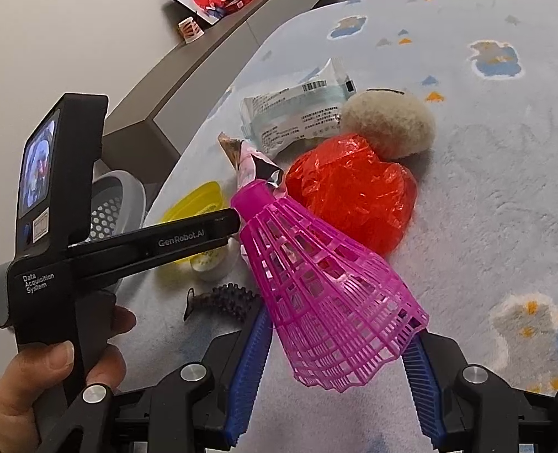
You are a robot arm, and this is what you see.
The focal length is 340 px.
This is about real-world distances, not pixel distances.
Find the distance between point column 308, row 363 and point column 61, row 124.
About 15.3 cm.
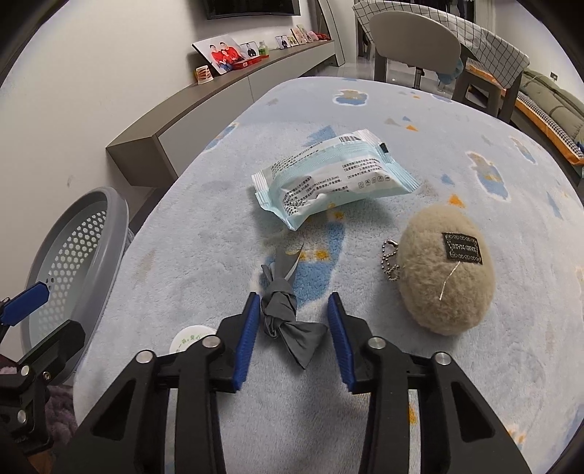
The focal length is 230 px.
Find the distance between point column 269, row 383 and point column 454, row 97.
About 157.8 cm.
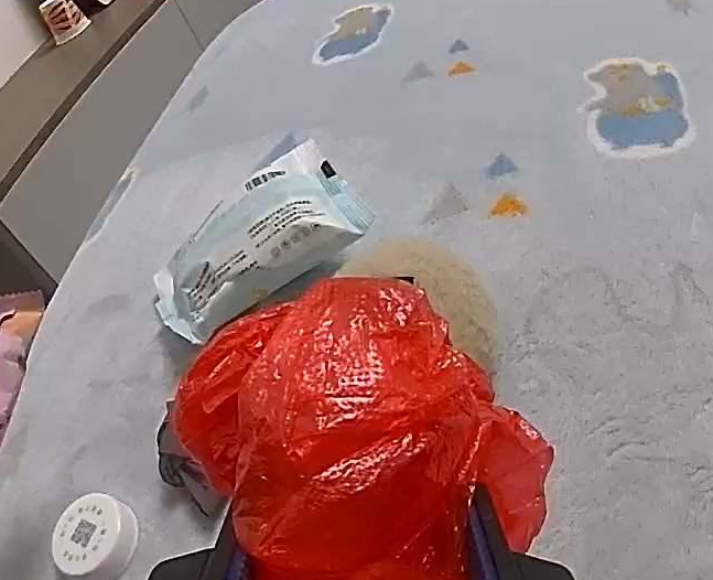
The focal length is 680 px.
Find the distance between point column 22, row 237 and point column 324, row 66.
About 49.2 cm.
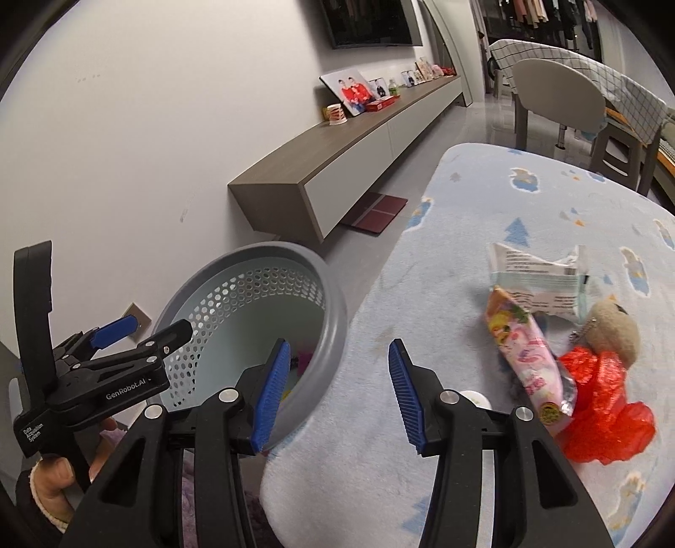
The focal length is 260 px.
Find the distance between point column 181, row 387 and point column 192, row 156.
About 65.4 cm.
